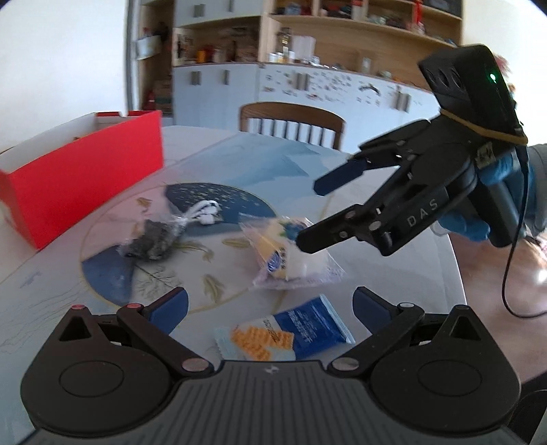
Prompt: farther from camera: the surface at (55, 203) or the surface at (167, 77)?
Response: surface at (167, 77)

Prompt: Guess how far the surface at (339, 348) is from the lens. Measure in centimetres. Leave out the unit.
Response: 17.2

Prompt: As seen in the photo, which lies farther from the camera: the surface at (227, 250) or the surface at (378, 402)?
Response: surface at (227, 250)

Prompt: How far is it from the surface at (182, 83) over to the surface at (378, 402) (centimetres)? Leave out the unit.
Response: 283.2

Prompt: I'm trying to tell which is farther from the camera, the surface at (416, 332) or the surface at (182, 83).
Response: surface at (182, 83)

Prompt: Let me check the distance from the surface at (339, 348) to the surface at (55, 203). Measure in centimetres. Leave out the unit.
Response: 34.6

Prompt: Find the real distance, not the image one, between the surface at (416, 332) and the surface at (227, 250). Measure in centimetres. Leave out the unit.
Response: 20.7

